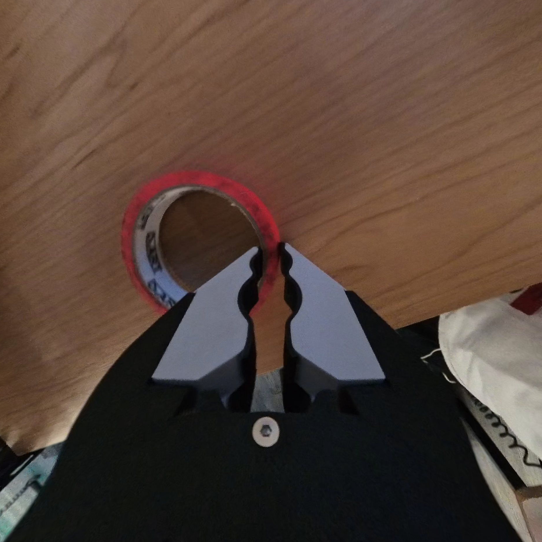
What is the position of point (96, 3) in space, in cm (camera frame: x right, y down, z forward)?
(-9.7, -15.0, 13.0)

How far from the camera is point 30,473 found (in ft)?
8.15

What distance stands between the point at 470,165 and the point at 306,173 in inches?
3.51

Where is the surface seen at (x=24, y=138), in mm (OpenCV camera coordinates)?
(-168, -90, 160)

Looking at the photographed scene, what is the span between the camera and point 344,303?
0.09 m

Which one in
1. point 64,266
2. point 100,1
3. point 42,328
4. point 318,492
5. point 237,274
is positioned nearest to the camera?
point 318,492

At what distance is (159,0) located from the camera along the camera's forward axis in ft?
0.41

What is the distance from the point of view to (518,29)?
107mm

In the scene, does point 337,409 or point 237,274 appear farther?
point 237,274

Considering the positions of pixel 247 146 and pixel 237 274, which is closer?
pixel 237 274

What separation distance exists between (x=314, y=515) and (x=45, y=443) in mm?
360

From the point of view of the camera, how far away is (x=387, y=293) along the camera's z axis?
155 millimetres

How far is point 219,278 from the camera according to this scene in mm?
105

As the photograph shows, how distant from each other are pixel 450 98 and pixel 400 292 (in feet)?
0.36

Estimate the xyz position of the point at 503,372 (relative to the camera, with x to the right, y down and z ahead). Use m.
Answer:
(0.323, 0.139, 0.324)

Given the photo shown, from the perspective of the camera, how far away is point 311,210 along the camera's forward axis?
5.76 inches

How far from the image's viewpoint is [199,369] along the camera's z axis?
68mm

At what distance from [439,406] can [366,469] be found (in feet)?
0.09

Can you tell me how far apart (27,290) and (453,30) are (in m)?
0.33

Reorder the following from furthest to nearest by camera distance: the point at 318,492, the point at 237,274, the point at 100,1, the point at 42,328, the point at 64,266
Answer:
the point at 42,328 → the point at 64,266 → the point at 100,1 → the point at 237,274 → the point at 318,492

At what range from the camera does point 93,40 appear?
13.6cm
